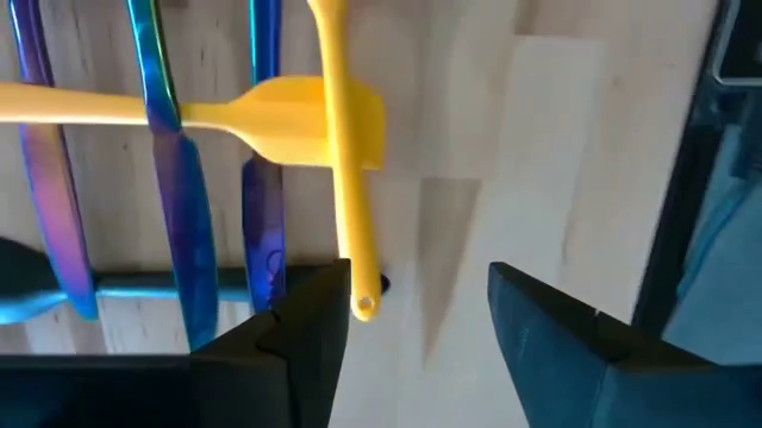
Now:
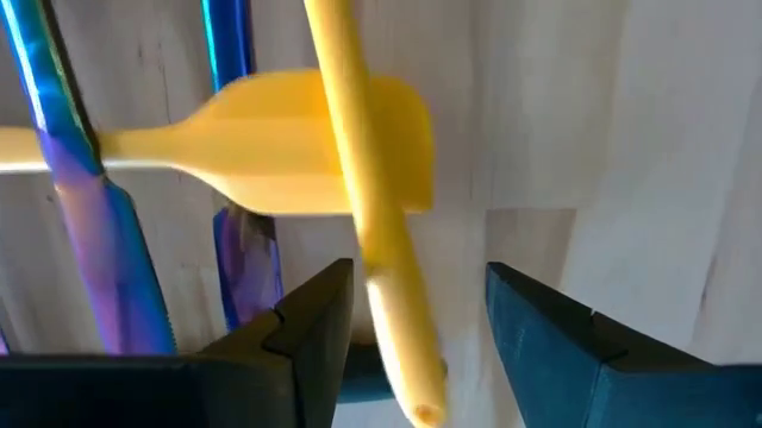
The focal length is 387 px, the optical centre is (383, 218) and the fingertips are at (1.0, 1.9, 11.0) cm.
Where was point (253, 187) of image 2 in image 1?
[273, 146]
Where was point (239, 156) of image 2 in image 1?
[267, 125]
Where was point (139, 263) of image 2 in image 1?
[198, 190]
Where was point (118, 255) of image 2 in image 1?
[186, 184]
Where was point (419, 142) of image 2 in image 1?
[377, 125]
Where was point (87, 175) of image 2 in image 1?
[171, 129]
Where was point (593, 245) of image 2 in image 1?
[491, 206]
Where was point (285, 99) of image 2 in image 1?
[298, 92]
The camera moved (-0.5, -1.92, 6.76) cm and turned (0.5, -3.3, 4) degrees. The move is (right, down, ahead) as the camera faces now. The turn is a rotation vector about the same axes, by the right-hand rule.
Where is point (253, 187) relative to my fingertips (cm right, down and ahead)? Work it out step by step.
In image 1: (273, 146)
Lens distortion: small
With the camera's turn undone = (273, 146) rotated by (-0.5, 3.3, -4) degrees = (292, 157)
Shift in x = 292 - 253 = 39 px
Pixels from centre = 292 - 383 = -91 px
Depth = (focal length · move right - pixels from centre · move ahead) / shift = (387 · (-0.5) - (-91) · 6.76) / 39 = (-193.5 - (-615.16)) / 39 = 421.66 / 39 = 10.8 cm
Right of the camera = (x - centre x) · depth / focal length = (253 - 383) · 10.8 / 387 = -3.6 cm
Down from the camera = (y - centre y) · depth / focal length = (187 - 218) · 10.8 / 387 = -0.9 cm
Offset = (right, down, depth) - fingertips = (-3.6, -0.9, 10.8) - (1.0, 1.9, 11.0) = (-4.6, -2.8, -0.2) cm
Between the fingers? no
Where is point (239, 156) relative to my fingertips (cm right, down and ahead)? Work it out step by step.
In image 1: (267, 125)
Lens distortion: small
With the camera's turn undone = (267, 125) rotated by (-0.5, 3.3, -4) degrees = (285, 137)
Shift in x = 285 - 239 = 46 px
Pixels from centre = 285 - 383 = -98 px
Depth = (focal length · move right - pixels from centre · move ahead) / shift = (387 · (-0.5) - (-98) · 6.76) / 46 = (-193.5 - (-662.48)) / 46 = 468.98 / 46 = 10.2 cm
Right of the camera = (x - centre x) · depth / focal length = (239 - 383) · 10.2 / 387 = -3.8 cm
Down from the camera = (y - centre y) · depth / focal length = (156 - 218) · 10.2 / 387 = -1.6 cm
Offset = (right, down, depth) - fingertips = (-3.8, -1.6, 10.2) - (1.0, 1.9, 11.0) = (-4.8, -3.5, -0.8) cm
Between the fingers? no
